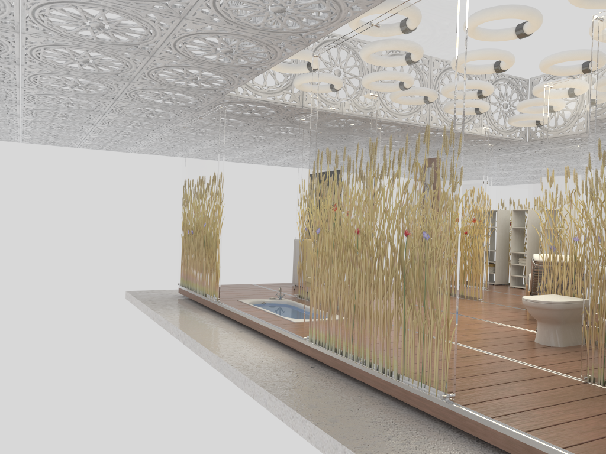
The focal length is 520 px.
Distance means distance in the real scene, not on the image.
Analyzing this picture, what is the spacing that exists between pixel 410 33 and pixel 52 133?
9.54m

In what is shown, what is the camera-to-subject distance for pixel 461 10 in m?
3.23

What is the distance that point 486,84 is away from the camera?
23.5ft

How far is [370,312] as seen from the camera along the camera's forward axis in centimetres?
386

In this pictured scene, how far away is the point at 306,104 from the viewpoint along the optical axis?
7.85 m

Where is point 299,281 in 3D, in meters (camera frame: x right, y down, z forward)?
(-0.06, 0.77, 7.51)

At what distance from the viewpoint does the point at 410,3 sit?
3.56m

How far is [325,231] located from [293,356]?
4.12ft

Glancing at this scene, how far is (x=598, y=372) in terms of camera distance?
11.9ft

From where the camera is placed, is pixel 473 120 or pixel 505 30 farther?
pixel 473 120

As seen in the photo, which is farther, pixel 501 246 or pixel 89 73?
pixel 501 246

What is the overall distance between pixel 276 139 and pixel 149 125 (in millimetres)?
2535

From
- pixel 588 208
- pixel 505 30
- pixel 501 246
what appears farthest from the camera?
pixel 501 246

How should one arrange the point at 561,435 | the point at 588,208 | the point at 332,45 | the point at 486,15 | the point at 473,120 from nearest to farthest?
the point at 561,435, the point at 588,208, the point at 332,45, the point at 486,15, the point at 473,120

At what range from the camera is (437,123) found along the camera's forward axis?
329cm

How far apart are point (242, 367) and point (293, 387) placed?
0.65 metres

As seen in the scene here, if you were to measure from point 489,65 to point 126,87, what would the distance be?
4635 mm

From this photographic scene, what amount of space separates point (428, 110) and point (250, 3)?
1.78 m

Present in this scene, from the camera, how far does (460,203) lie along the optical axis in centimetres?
318

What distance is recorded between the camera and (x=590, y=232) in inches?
145

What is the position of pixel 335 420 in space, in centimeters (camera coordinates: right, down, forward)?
(21, 121, 328)

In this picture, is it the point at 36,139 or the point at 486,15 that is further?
the point at 36,139

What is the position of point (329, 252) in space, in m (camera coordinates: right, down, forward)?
(0.22, 0.22, 4.40)
